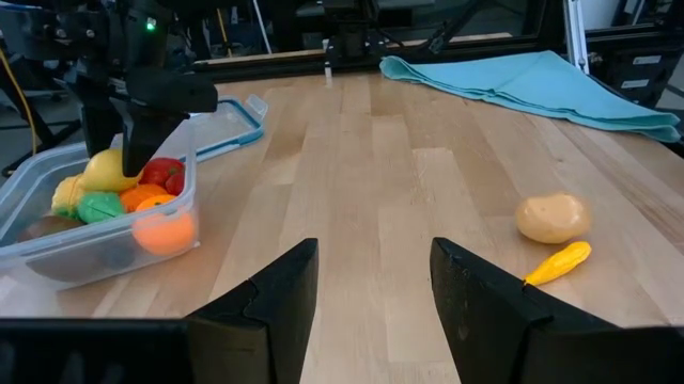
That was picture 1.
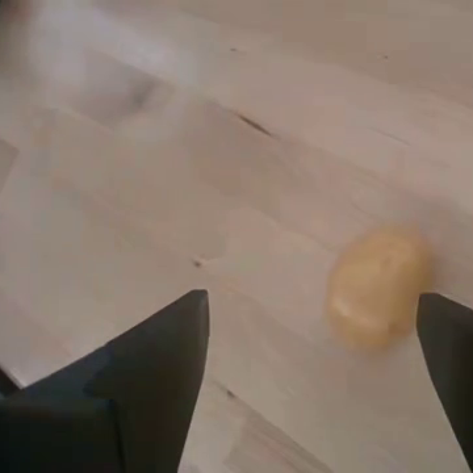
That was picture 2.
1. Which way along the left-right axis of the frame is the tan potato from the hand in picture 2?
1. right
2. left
1.
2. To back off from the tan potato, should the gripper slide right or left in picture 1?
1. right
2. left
2.
